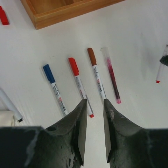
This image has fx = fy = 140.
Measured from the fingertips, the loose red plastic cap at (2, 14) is 25.6 centimeters away.
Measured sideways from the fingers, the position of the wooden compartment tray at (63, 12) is 6.2 centimeters to the left.
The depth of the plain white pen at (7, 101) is 25.4 centimeters.
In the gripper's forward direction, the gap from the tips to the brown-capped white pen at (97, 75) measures 13.8 centimeters.
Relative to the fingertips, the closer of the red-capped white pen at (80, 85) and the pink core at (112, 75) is the red-capped white pen.
